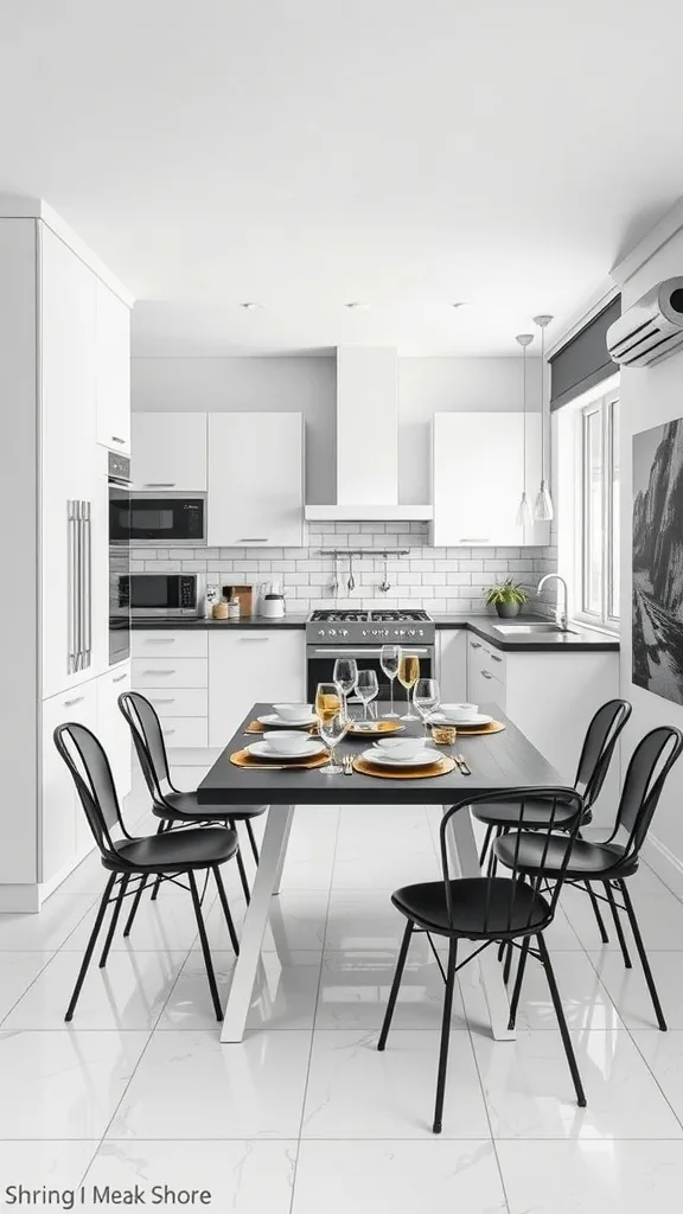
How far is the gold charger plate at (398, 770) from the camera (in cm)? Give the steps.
Edge pixels: (353, 768), (455, 768)
Actual size ≈ 28.8 cm
Size in pixels = 455 − 353 = 102 px
Focal length ≈ 950 px
Distance from the camera = focal length × actual size / size in pixels = 950 × 28.8 / 102 = 268.2 cm
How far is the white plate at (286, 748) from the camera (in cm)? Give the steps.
Edge pixels: (245, 751), (325, 747)
Actual size ≈ 23.9 cm
Size in pixels = √((325 − 245)² + (751 − 747)²) = 80 px
Distance from the camera = focal length × actual size / size in pixels = 950 × 23.9 / 80 = 283.8 cm
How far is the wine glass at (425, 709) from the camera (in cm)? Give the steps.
Edge pixels: (425, 679), (425, 736)
Actual size ≈ 19.2 cm
Size in pixels = 736 − 679 = 57 px
Distance from the camera = focal length × actual size / size in pixels = 950 × 19.2 / 57 = 320.0 cm
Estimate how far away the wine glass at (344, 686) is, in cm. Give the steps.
Edge pixels: (350, 658), (345, 709)
Actual size ≈ 16.2 cm
Size in pixels = √((350 − 345)² + (709 − 658)²) = 51 px
Distance from the camera = focal length × actual size / size in pixels = 950 × 16.2 / 51 = 301.8 cm
